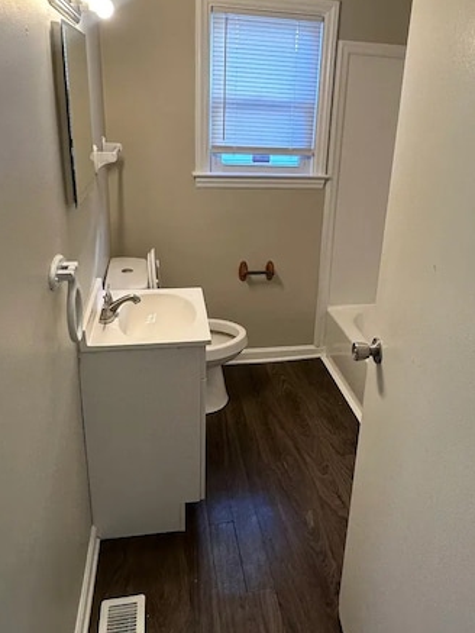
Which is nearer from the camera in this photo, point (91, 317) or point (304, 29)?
point (91, 317)

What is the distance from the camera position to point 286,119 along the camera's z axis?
260 centimetres

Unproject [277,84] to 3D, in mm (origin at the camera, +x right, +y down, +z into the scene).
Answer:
(226, -1290, 2517)

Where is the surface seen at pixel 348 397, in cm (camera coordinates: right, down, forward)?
(64, 44, 274)

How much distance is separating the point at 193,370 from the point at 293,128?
64.0 inches

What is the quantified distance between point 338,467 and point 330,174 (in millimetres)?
1596

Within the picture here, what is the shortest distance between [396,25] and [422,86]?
198cm

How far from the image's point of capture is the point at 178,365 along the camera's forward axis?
5.59 feet

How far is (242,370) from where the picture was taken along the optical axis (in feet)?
9.95

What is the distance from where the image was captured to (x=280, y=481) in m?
2.18

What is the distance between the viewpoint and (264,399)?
275 cm

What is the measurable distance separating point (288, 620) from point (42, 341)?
120 cm

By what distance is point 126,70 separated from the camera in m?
2.35

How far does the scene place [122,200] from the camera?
2607 mm

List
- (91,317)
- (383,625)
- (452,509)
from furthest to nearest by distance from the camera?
1. (91,317)
2. (383,625)
3. (452,509)

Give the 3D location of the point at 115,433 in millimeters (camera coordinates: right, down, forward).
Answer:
(-422, 400, 1780)

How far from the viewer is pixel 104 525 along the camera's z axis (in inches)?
75.3

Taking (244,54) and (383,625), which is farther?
(244,54)

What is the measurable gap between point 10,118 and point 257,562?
1.63 m

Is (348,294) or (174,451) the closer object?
(174,451)

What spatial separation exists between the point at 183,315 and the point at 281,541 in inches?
36.9

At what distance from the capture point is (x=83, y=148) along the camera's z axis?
5.32ft

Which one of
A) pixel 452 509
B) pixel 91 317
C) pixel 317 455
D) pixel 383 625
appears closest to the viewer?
pixel 452 509
